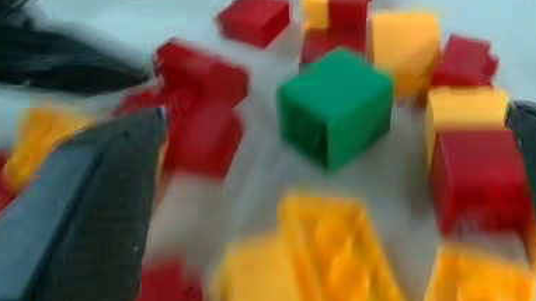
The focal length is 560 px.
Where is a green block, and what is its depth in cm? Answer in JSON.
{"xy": [336, 107], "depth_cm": 22.2}
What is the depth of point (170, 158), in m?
0.229
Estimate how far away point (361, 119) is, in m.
0.230
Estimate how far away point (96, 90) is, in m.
0.237
